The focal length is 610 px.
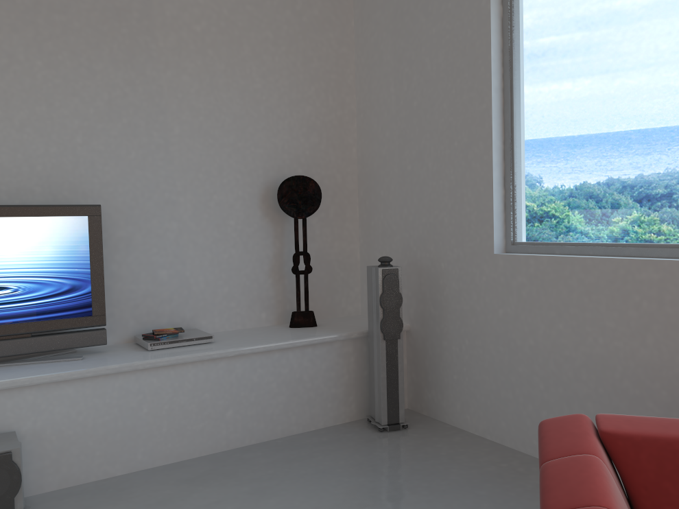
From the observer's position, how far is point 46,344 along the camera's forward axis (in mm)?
3601

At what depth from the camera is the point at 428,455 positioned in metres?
3.68

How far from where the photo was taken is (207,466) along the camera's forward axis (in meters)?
3.60

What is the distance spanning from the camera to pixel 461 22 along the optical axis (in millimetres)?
3946

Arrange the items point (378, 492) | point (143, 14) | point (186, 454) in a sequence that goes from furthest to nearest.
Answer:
point (143, 14) > point (186, 454) > point (378, 492)

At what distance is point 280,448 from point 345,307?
146 cm

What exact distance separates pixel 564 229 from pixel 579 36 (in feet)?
3.53

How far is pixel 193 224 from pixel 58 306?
107 centimetres

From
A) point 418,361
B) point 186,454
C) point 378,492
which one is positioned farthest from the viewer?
point 418,361

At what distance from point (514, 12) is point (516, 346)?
6.73ft

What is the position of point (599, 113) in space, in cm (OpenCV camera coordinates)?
(140, -76, 329)

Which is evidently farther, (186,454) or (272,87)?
(272,87)

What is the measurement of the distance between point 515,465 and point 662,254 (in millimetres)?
1435

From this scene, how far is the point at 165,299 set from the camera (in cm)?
422

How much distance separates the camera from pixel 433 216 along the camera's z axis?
168 inches

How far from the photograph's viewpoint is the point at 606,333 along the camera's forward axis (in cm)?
317

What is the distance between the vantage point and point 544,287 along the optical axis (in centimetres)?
349

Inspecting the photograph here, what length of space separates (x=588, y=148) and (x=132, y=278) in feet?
9.71

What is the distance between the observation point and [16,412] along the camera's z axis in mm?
3211

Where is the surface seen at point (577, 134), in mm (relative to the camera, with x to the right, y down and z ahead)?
(1333, -675, 3410)

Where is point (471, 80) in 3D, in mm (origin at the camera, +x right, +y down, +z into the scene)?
(847, -1116, 3901)

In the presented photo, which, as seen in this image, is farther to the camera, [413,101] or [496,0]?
[413,101]
